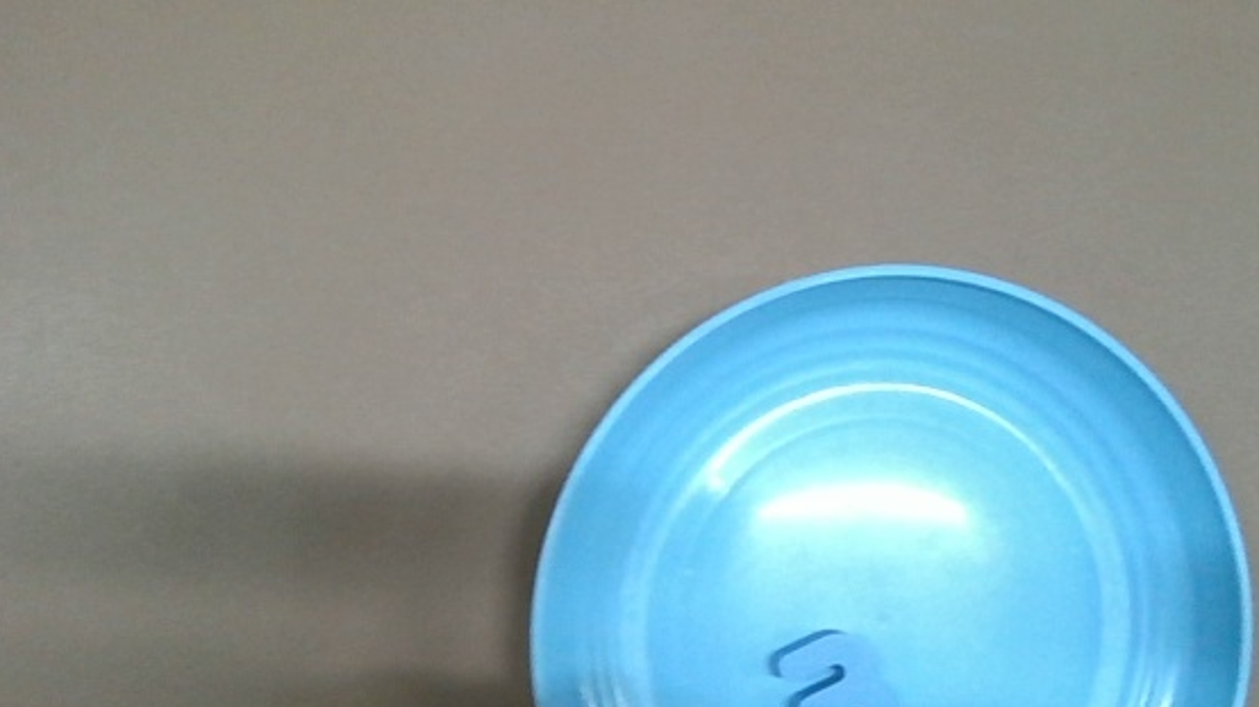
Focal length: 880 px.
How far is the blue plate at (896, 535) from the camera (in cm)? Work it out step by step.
Real size ≈ 19.2 cm
Edge pixels: (573, 472), (1245, 676)
Apparent size = √((1245 - 573)² + (676 - 472)²) = 702 px
Distance from the camera = focal length × real size / apparent size = 880 × 19.2 / 702 = 24.1 cm
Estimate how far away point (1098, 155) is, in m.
0.27
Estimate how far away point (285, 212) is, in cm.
24.2
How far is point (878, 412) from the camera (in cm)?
25.2
